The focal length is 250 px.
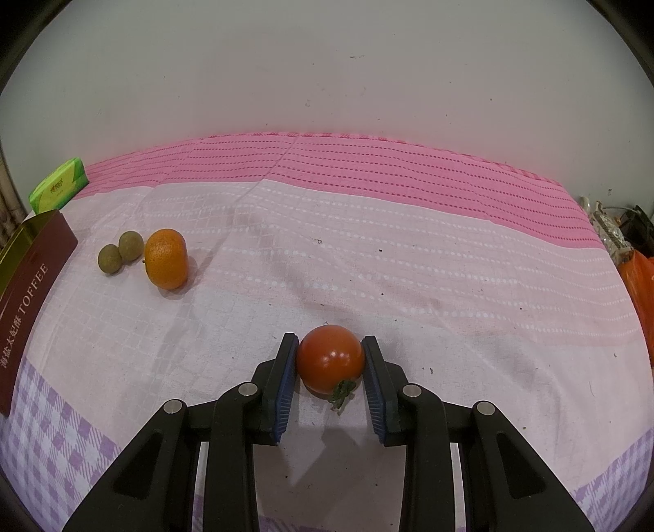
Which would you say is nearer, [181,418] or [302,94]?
[181,418]

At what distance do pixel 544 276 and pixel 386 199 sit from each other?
0.17m

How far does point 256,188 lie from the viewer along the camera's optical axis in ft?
0.71

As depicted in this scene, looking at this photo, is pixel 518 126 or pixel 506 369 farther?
pixel 518 126

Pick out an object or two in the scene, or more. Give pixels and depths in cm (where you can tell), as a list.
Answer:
- red tomato (330, 358): 9.8 cm
- orange bag (640, 278)

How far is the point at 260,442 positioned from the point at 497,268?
0.647 feet

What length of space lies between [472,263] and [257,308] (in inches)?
6.17

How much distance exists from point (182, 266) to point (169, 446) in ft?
0.37

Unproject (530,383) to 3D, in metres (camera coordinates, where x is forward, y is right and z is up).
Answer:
(0.108, 0.126, -0.067)

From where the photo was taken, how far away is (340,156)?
0.27 m

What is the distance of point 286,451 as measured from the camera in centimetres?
9.3

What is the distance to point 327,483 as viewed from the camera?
0.08 meters

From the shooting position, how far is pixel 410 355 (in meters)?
0.13

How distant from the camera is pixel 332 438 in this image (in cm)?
9.8

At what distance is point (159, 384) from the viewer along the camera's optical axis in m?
0.11

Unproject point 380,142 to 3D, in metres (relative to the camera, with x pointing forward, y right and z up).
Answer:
(0.296, 0.071, 0.177)

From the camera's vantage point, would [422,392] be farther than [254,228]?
No

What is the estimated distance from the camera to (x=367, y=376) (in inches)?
3.90
